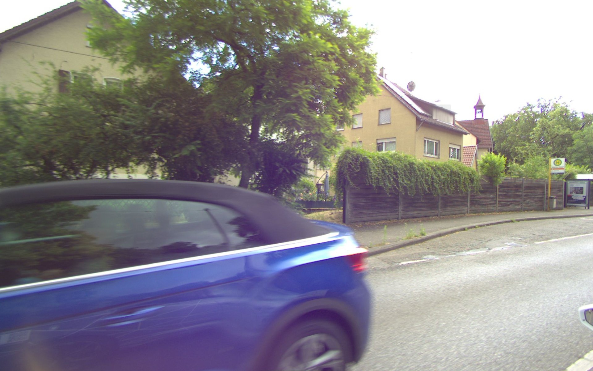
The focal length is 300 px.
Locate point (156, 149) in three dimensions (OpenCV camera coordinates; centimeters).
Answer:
(-315, -82, 673)

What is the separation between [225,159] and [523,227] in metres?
11.6

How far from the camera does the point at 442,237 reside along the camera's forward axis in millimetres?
8904

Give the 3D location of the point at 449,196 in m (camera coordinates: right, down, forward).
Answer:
(7.40, 0.40, 14.92)

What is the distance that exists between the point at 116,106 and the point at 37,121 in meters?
1.46

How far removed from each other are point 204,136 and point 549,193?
2334 centimetres

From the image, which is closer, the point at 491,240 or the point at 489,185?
the point at 491,240

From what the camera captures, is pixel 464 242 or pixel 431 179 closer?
pixel 464 242

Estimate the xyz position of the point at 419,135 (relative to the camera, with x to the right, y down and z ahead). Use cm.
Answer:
(1013, -419, 2542)

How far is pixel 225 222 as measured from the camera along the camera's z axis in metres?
2.07

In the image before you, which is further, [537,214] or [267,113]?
[537,214]

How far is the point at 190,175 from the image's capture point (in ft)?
25.0

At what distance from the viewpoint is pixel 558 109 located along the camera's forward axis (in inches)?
1645

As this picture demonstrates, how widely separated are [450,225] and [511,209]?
34.8ft

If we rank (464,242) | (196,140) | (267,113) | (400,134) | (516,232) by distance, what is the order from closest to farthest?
(267,113) → (196,140) → (464,242) → (516,232) → (400,134)

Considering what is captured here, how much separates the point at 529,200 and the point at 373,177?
15.5 m

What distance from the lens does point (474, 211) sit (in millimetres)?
16096

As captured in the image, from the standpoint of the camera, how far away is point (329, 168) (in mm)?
11136

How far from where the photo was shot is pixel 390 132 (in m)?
26.3

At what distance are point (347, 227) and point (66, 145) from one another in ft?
20.2

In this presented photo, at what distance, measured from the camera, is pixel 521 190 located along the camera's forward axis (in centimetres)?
1936

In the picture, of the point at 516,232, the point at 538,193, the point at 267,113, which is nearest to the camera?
the point at 267,113

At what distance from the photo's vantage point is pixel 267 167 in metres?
8.62
